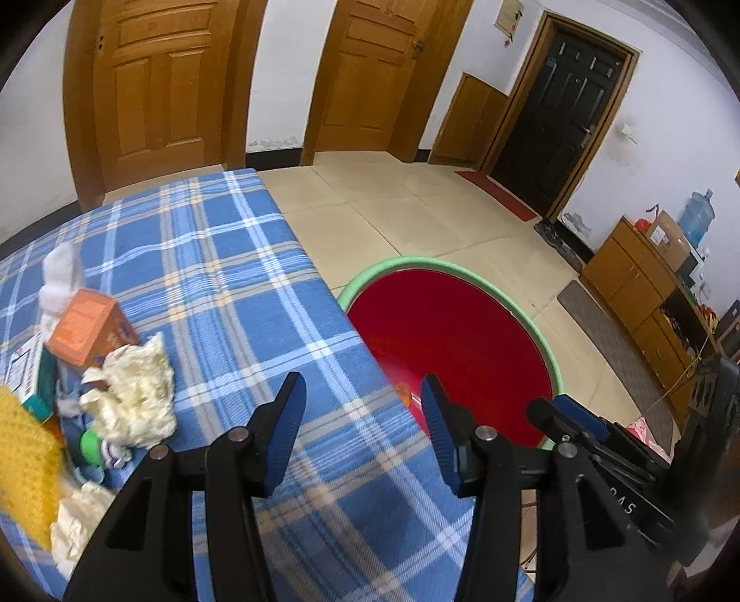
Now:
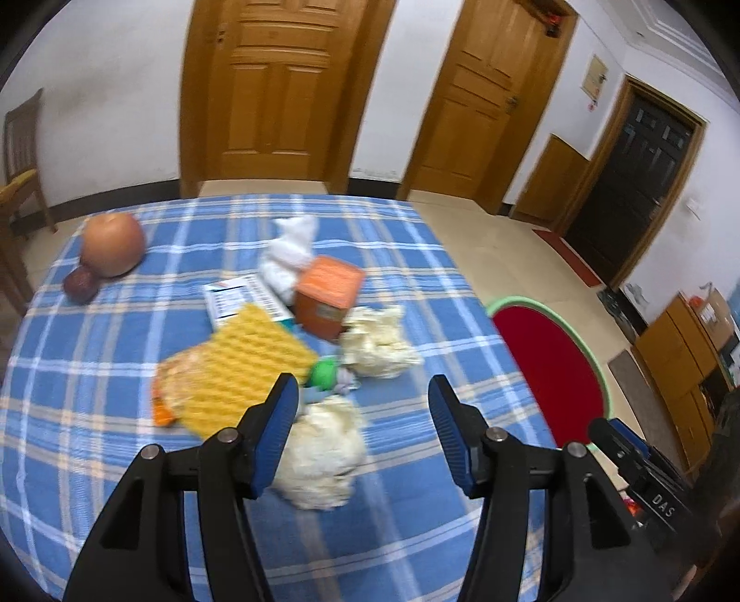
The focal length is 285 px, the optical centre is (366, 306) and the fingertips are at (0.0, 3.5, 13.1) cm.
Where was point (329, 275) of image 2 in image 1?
[77, 318]
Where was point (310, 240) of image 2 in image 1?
[72, 272]
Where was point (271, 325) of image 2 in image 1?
[14, 411]
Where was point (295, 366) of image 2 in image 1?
[36, 457]
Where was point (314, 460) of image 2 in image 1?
out of view
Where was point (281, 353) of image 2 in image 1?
[24, 443]
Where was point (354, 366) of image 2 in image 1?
[108, 438]
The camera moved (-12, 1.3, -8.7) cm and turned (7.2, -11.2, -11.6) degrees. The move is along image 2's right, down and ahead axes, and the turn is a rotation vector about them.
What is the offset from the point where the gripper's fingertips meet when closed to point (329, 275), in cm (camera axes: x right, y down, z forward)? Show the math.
In image 1: (77, 318)
Lens distortion: too large to triangulate
Depth by eye: about 22.0 cm
Right of the camera = (x - centre x) * depth / focal length = (329 - 366) * 22.0 / 285 = -2.9 cm
Down from the camera = (y - centre y) * depth / focal length = (275 - 306) * 22.0 / 285 = -2.4 cm
Offset = (right, down, depth) - fingertips = (-2.9, -2.4, 22.0) - (0.0, 3.5, 13.1) = (-2.9, -5.9, 8.9) cm
Is that point where the fingertips would close? no
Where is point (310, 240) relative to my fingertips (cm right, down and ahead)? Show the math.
In image 1: (72, 272)
Lens distortion: too large to triangulate
Depth by eye: about 23.5 cm
Right of the camera: about -4.8 cm
Down from the camera: about -5.6 cm
Offset = (right, down, depth) - fingertips = (-4.8, -5.6, 23.5) - (0.0, 3.5, 13.1) = (-4.8, -9.1, 10.4) cm
Is that point where the fingertips would close? no
